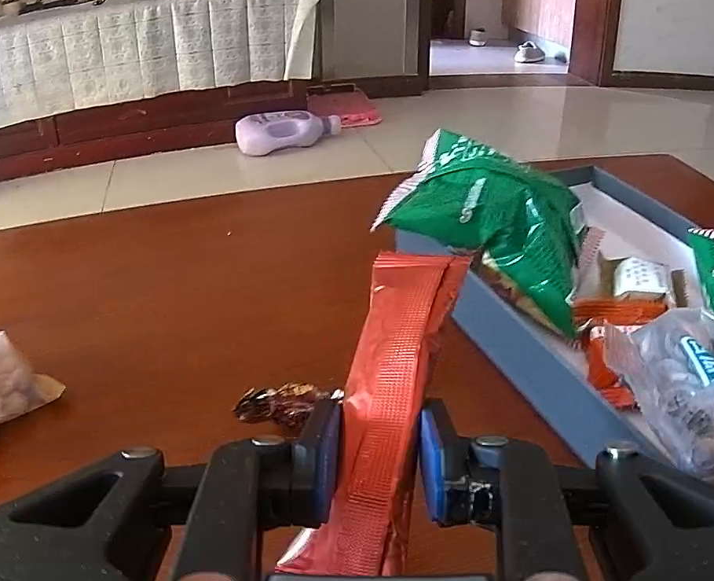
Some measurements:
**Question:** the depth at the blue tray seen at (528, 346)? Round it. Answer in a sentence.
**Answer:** I'd say 25 cm.

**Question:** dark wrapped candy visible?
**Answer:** yes

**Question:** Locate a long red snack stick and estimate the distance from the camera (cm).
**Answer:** (394, 365), 15 cm

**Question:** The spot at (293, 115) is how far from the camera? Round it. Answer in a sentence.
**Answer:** Its depth is about 176 cm.

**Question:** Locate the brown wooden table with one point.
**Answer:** (108, 287)

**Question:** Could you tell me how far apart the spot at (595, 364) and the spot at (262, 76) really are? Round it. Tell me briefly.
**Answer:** Best guess: 167 cm.

